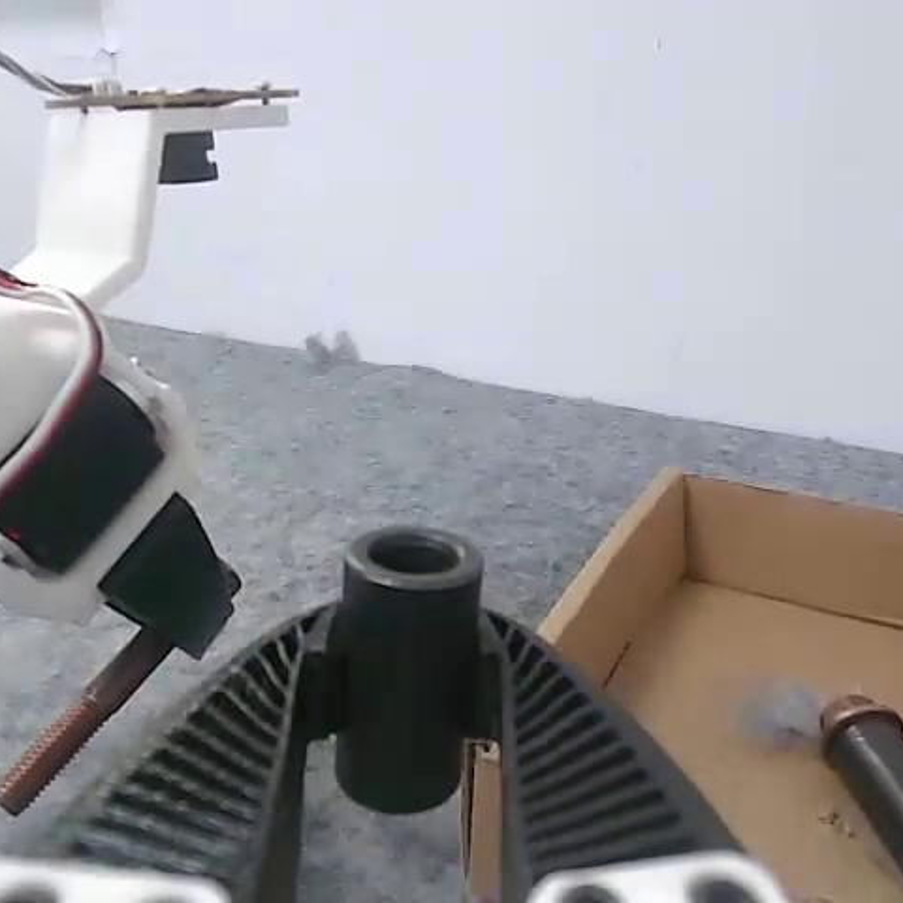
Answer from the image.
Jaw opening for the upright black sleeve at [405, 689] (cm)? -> Approximately 1.9 centimeters.
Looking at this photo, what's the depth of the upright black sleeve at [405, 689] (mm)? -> Approximately 108 millimeters.
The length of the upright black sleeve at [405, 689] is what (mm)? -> Approximately 38 millimeters.
